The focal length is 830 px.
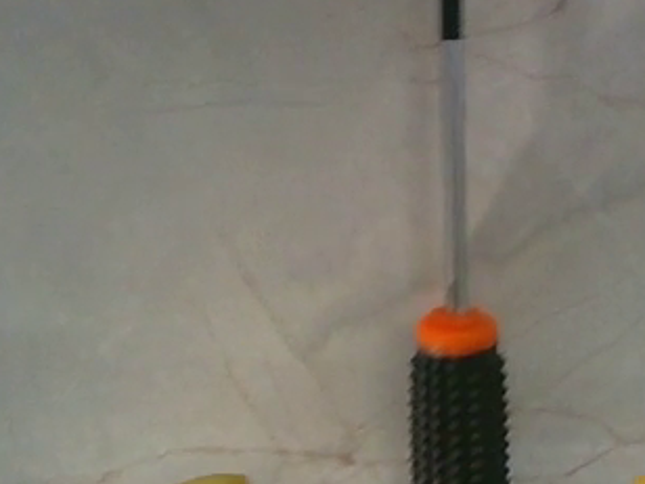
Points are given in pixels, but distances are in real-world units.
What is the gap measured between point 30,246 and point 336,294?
0.137ft

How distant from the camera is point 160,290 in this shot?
11.7 cm

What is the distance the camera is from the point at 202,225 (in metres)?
0.115

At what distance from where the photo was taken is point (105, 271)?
117 millimetres

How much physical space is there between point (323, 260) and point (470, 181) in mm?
23

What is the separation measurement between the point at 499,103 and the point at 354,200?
23mm

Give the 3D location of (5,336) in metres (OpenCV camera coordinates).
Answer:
(-0.043, 0.013, 0.120)

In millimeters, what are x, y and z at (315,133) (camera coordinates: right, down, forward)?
(-1, -15, 110)

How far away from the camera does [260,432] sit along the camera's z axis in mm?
121

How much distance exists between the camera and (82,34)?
11.0cm

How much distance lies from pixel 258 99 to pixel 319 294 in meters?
0.028

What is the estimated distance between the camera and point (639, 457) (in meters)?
0.117

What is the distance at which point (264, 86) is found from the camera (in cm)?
11.0

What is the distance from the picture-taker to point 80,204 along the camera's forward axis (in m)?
0.115

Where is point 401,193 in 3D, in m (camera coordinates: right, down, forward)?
(0.011, -0.007, 0.111)

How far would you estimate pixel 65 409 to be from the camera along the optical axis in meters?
0.122

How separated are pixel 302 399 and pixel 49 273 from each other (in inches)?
1.52

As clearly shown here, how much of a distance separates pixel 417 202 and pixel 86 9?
5.0cm
